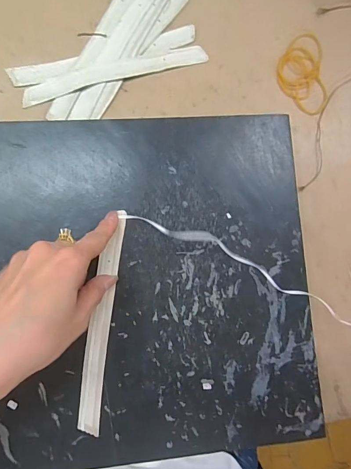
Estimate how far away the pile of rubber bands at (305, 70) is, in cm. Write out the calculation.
Endpoints: (301, 34), (312, 116)
True size ≈ 8.7 cm
Size in pixels = √((312 − 301)² + (116 − 34)²) = 83 px
Focal length ≈ 340 px
Depth = focal length × true size / size in pixels = 340 × 8.7 / 83 = 35.6 cm
